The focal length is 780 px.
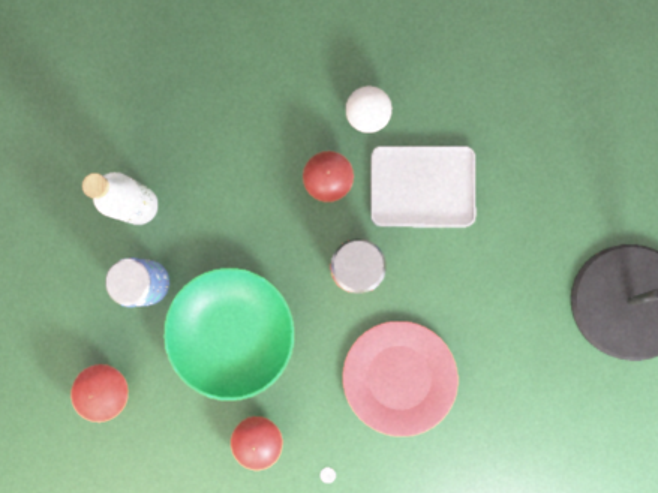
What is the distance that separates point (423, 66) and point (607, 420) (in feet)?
1.899

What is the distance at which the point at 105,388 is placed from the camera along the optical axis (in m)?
1.090

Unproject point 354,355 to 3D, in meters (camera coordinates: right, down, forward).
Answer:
(0.035, 0.159, 1.152)

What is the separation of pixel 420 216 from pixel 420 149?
101 millimetres

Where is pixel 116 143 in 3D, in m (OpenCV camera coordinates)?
(-0.331, -0.161, 1.179)

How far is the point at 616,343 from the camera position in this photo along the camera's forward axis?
3.776 ft

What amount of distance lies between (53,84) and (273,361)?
1.812ft

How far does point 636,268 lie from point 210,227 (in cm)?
61.9

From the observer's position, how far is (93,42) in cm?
118.7

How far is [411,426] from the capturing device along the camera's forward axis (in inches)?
45.19

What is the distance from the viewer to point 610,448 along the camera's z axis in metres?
1.161

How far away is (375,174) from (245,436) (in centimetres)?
42.7

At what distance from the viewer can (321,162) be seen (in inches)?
43.86

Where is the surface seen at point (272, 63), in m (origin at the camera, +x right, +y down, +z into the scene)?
(-0.088, -0.282, 1.187)

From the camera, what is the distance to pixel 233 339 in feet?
3.809

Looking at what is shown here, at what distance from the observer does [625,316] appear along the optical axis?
1.153 meters

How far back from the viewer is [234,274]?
1137 mm
